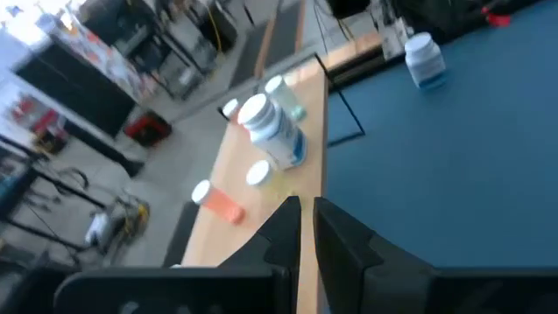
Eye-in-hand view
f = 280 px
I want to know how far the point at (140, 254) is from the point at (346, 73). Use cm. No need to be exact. 250
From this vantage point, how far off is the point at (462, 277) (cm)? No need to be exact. 3
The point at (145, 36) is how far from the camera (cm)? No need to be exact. 370
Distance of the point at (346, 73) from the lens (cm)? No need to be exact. 63
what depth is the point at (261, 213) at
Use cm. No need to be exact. 32
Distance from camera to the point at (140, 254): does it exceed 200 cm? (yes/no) Yes
